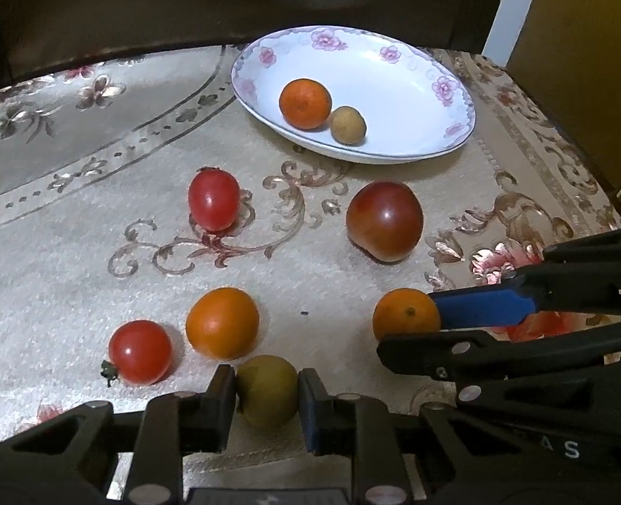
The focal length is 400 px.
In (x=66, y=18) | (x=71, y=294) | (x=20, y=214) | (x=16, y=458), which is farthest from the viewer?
(x=66, y=18)

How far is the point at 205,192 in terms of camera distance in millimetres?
209

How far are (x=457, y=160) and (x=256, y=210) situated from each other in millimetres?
163

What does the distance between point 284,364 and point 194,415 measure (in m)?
0.052

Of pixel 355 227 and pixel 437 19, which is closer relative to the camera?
pixel 355 227

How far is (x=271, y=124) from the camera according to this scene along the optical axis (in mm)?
237

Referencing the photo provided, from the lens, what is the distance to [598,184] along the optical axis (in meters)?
0.310

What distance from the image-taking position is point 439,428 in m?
0.083

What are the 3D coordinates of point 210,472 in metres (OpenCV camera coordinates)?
(-0.041, 0.094, 0.150)

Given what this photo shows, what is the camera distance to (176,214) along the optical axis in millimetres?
227

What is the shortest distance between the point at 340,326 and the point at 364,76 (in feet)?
0.754

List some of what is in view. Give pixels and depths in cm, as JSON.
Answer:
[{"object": "floral plate", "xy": [415, 75], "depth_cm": 32.2}, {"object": "patterned cloth", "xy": [21, 286], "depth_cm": 18.1}]

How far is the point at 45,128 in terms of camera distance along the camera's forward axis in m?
0.257

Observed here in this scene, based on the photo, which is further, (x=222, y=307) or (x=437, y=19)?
(x=437, y=19)

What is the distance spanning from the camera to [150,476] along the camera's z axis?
0.199 feet

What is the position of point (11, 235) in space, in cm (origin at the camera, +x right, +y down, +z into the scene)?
(-18.2, -1.4, 19.7)

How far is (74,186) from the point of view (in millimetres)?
228

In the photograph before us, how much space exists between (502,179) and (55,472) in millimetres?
321
